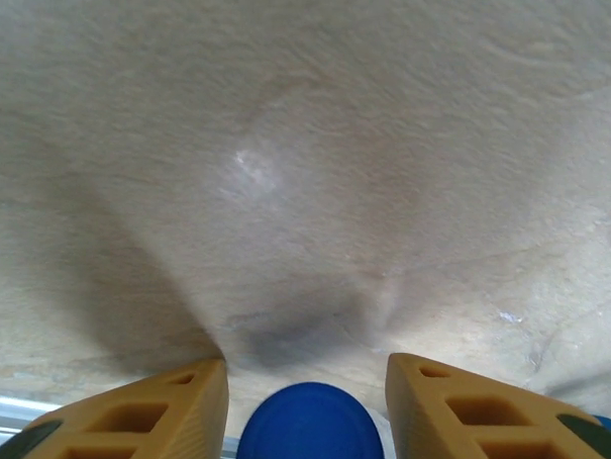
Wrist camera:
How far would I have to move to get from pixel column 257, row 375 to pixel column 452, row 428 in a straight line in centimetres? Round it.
Around 6cm.

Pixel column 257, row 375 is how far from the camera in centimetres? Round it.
Around 10cm.

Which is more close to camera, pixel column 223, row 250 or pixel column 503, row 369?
Pixel column 223, row 250.

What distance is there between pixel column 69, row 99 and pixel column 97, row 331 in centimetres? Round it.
Around 5cm.

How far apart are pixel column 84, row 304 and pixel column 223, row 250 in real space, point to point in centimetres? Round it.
Around 3cm.

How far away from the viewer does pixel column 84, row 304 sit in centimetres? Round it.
Around 7cm.

